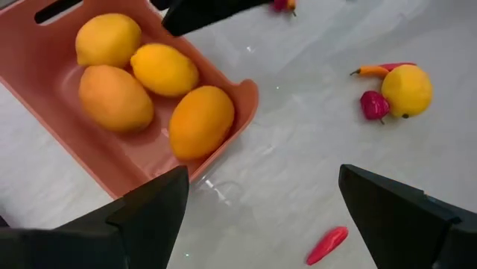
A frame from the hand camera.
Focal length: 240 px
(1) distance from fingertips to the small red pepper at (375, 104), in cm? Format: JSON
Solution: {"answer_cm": 25}
